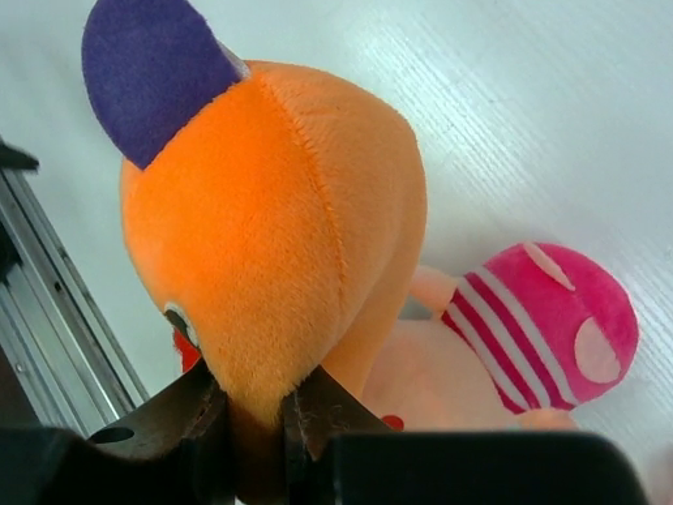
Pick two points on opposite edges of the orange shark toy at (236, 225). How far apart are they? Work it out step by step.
Real size ≈ 7.5 cm
Opposite edges: (137, 270), (415, 145)
Size in the image = √((415 - 137)² + (270 - 145)²) = 305 px
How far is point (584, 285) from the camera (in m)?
0.23
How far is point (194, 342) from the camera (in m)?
0.10
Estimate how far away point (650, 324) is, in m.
0.27
